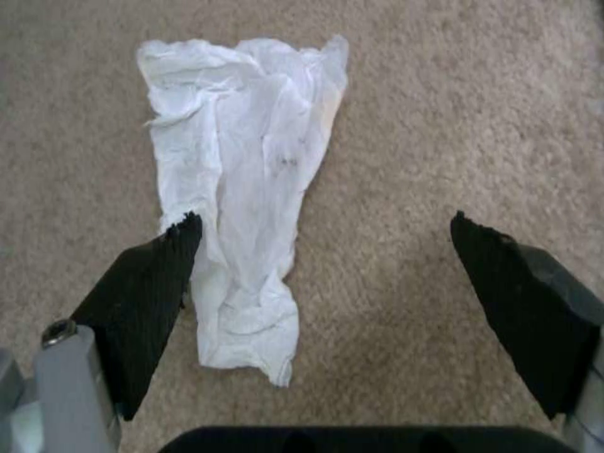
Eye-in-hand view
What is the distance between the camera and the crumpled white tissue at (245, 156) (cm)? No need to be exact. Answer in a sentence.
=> Measured from the camera, the crumpled white tissue at (245, 156) is 14 cm away.
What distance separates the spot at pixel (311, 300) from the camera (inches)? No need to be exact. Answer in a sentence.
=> From where the picture was taken, the spot at pixel (311, 300) is about 5 in away.
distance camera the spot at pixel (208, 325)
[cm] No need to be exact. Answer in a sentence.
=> In camera coordinates, the spot at pixel (208, 325) has a depth of 13 cm.
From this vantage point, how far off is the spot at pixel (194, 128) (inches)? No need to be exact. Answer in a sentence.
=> The spot at pixel (194, 128) appears at a camera distance of 6 in.
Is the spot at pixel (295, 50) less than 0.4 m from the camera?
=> yes
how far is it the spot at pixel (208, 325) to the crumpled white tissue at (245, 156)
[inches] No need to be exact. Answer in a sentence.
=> distance from the spot at pixel (208, 325) to the crumpled white tissue at (245, 156) is roughly 2 in
